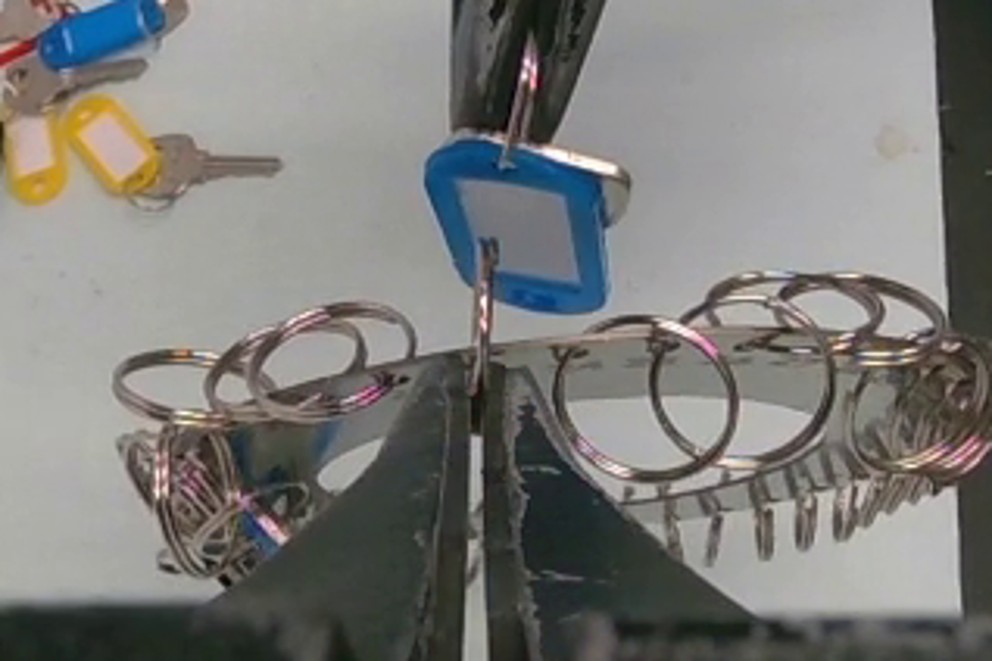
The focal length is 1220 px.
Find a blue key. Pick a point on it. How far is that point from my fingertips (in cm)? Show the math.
Where the fingertips would meet: at (475, 391), depth ≈ 14.9 cm
Blue key: at (116, 26), depth ≈ 45.6 cm
Forward = object depth - fingertip depth = 45.6 - 14.9 = 30.7 cm
Right of the fingertips ≈ -13.9 cm
Down from the fingertips ≈ -10.0 cm
Straight-line distance = sqrt(forward^2 + right^2 + down^2) = sqrt(30.7^2 + (-13.9)^2 + (-10.0)^2) = 35.2 cm
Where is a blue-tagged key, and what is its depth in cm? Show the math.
Location: (538, 204)
Edge pixels: (433, 207), (602, 239)
Size in pixels = sqrt((602 - 433)^2 + (239 - 207)^2) = 172 px
True size ≈ 2.2 cm
Depth = focal length * true size / size in pixels = 1220 * 2.2 / 172 = 15.6 cm
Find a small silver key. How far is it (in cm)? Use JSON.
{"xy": [38, 88], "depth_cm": 45.3}
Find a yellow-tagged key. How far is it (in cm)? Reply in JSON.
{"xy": [101, 129], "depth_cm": 44.5}
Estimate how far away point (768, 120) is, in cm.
41.6
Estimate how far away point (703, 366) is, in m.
0.157
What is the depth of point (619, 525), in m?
0.096
